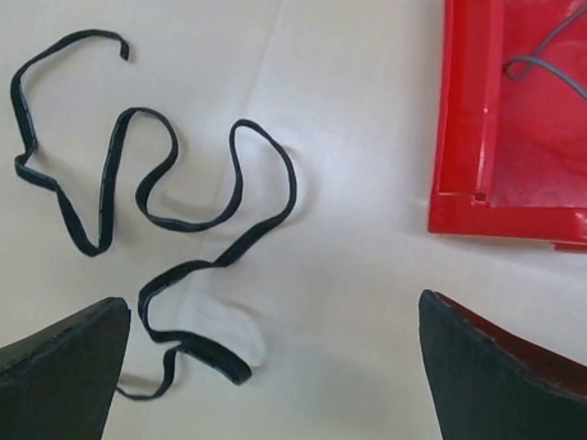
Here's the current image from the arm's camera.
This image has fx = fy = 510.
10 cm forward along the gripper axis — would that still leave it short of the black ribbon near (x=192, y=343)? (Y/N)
N

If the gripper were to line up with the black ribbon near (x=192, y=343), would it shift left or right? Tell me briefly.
left

